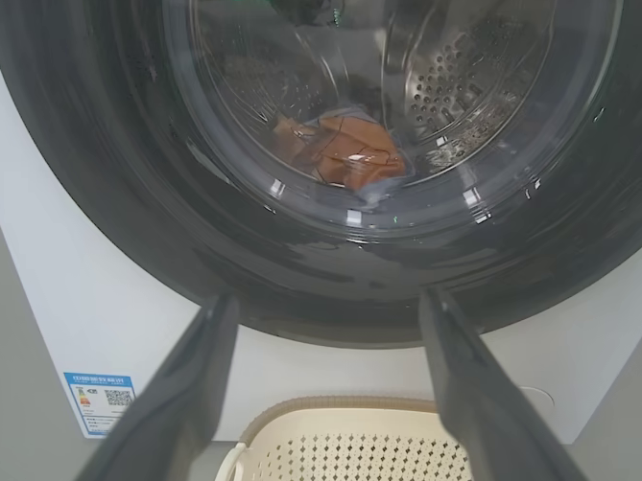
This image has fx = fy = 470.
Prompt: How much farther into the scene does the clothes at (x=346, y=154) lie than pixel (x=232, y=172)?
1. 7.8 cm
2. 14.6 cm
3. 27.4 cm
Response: 1

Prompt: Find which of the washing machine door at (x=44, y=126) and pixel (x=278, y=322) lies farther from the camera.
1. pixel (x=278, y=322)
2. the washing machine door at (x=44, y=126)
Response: 1

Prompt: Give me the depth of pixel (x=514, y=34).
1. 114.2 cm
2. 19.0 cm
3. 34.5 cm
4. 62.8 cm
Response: 3

